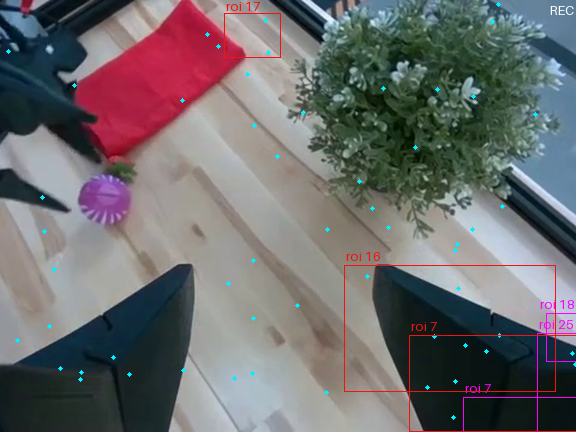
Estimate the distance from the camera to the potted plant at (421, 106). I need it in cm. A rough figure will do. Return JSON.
{"result_cm": 28}
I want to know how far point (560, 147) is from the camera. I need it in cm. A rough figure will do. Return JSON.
{"result_cm": 145}
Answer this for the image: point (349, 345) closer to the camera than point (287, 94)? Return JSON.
{"result": true}
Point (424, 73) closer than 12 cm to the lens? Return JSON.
{"result": false}
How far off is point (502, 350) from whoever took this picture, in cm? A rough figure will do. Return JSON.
{"result_cm": 6}
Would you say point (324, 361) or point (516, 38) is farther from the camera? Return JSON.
{"result": "point (324, 361)"}
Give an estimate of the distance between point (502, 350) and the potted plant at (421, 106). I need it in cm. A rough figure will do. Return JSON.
{"result_cm": 24}
